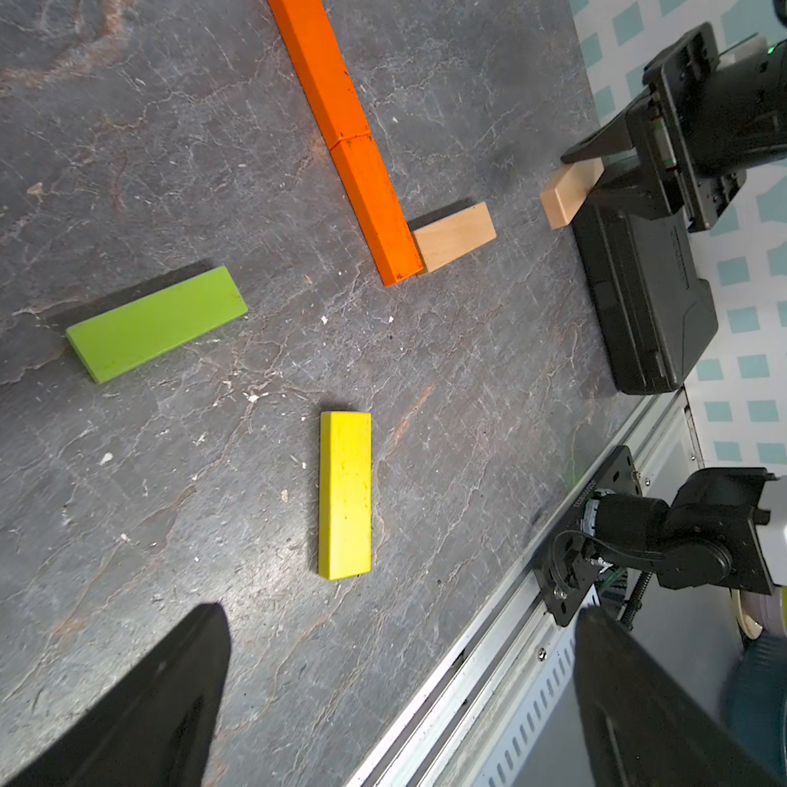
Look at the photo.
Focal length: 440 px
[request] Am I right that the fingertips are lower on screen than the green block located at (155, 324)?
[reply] Yes.
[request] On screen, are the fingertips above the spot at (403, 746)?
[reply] Yes.
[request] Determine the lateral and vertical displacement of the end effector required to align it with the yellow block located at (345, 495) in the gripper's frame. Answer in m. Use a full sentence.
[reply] It's 0.029 metres left and 0.082 metres down in the gripper's frame.
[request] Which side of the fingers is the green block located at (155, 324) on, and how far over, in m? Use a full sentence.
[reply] Laterally, the green block located at (155, 324) lies away from the gripper tips by 0.111 metres left.
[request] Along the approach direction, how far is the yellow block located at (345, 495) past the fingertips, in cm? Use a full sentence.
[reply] For the fingertips to be even with the yellow block located at (345, 495), the arm must advance 13.8 centimetres.
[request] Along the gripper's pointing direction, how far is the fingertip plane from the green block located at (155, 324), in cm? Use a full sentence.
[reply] The forward offset of the green block located at (155, 324) from the gripper's fingertips along the gripper's pointing direction is 13.0 centimetres.
